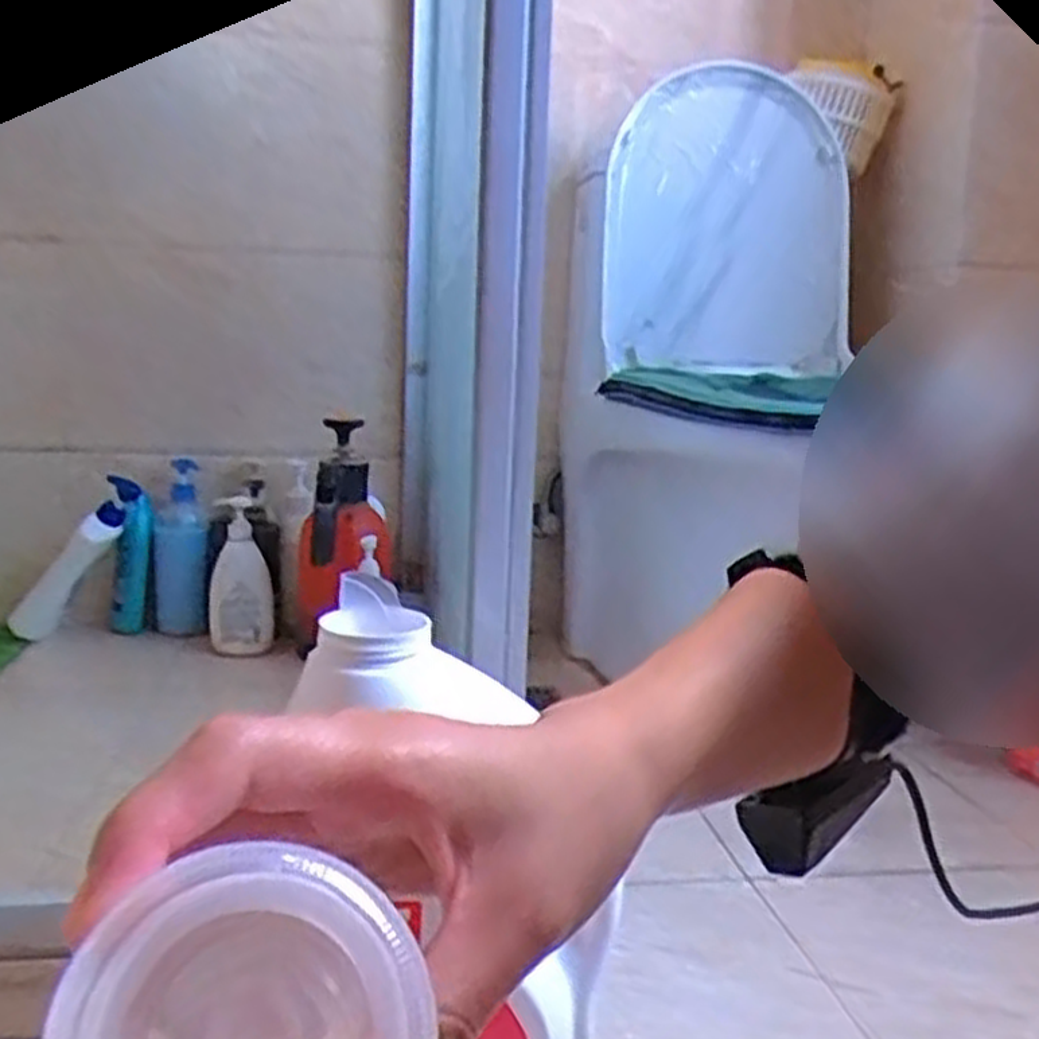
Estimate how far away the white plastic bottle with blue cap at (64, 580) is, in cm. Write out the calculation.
Endpoints: (120, 507), (19, 639)
True size: about 24.3 cm
Apparent size = sqrt((120 - 19)^2 + (639 - 507)^2) = 166 px
Focal length: about 1030 px
Depth = focal length * true size / apparent size = 1030 * 24.3 / 166 = 150.8 cm
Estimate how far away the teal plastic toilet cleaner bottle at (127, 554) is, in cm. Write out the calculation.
Endpoints: (128, 478), (131, 635)
True size: about 23.2 cm
Apparent size = sqrt((131 - 128)^2 + (635 - 478)^2) = 157 px
Depth = focal length * true size / apparent size = 1030 * 23.2 / 157 = 152.2 cm
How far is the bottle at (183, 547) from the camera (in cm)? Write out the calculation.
Endpoints: (180, 457), (180, 637)
True size: about 27.2 cm
Apparent size = 637 - 457 = 180 px
Depth = focal length * true size / apparent size = 1030 * 27.2 / 180 = 155.6 cm
